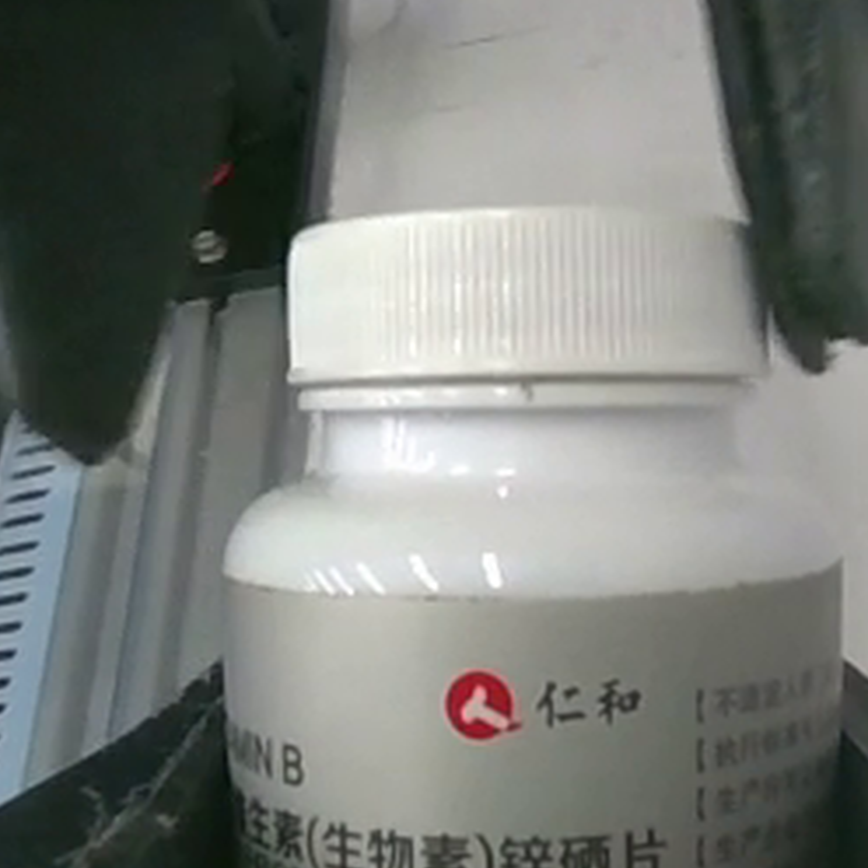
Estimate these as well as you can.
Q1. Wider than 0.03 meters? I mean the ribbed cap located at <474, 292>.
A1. no

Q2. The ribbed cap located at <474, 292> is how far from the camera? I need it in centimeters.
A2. 9.4 centimeters

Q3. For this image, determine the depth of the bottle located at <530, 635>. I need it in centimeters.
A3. 8.9 centimeters

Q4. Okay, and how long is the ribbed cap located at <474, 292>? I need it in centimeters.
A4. 3.5 centimeters

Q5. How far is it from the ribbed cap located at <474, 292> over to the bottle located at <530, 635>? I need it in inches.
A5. 0.9 inches

